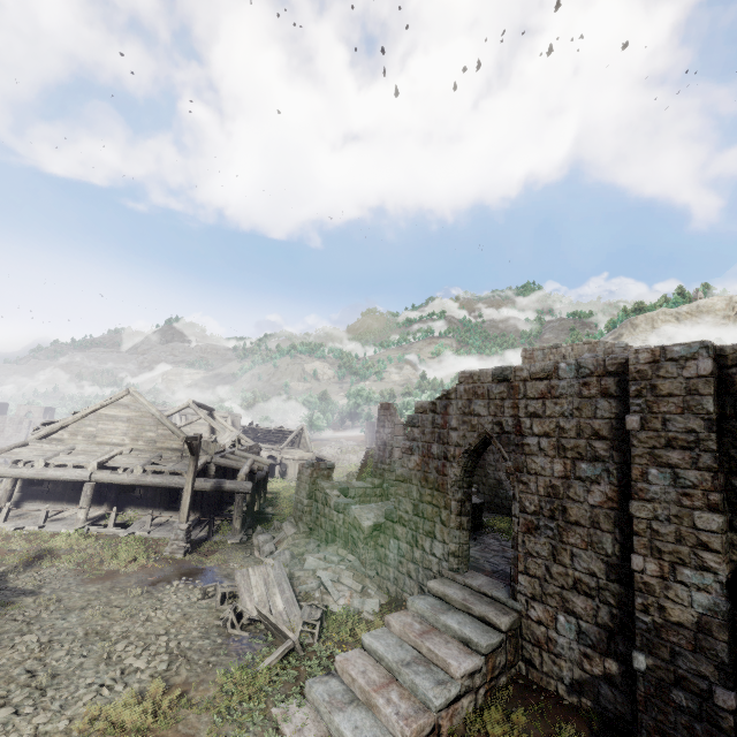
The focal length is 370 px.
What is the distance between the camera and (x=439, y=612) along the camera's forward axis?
30.0 ft

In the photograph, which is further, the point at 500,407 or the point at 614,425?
the point at 500,407

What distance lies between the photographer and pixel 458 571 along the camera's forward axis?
10.6m

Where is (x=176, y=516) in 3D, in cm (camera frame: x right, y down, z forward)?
(-980, 756, 1883)

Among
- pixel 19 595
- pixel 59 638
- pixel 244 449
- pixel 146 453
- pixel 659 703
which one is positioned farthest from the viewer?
pixel 244 449

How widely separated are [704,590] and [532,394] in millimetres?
4760

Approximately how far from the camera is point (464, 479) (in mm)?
10992

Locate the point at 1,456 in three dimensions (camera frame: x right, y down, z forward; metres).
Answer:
(-16.58, 3.98, 16.66)

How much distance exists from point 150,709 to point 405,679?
4.85 metres

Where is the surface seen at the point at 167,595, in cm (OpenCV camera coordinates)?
(-625, 707, 1146)

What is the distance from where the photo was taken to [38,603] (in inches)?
405

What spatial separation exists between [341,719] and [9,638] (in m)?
8.21

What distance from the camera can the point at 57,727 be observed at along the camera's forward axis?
650 cm

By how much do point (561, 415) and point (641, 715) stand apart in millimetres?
5575

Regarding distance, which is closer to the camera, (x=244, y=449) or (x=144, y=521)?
(x=144, y=521)

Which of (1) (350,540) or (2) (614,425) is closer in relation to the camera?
(2) (614,425)

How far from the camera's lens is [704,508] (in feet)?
20.9

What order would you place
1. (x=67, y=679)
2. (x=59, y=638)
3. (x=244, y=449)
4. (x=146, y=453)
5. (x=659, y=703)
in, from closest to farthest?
(x=659, y=703) → (x=67, y=679) → (x=59, y=638) → (x=146, y=453) → (x=244, y=449)

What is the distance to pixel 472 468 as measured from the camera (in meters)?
11.0

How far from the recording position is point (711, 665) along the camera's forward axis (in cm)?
599

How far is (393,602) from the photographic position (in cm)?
1180

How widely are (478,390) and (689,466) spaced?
5102 millimetres

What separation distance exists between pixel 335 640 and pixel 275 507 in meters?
14.2
